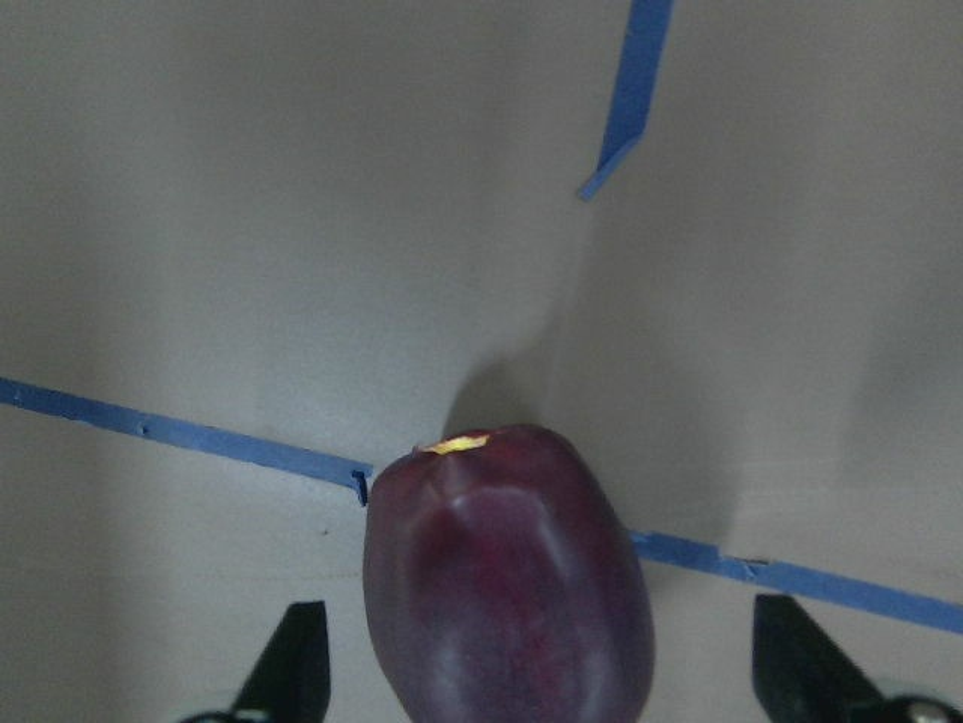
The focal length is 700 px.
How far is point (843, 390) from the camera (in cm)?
18.9
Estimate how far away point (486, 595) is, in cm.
15.9
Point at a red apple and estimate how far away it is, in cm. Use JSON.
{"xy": [506, 598], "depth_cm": 15.8}
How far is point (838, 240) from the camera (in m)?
0.178
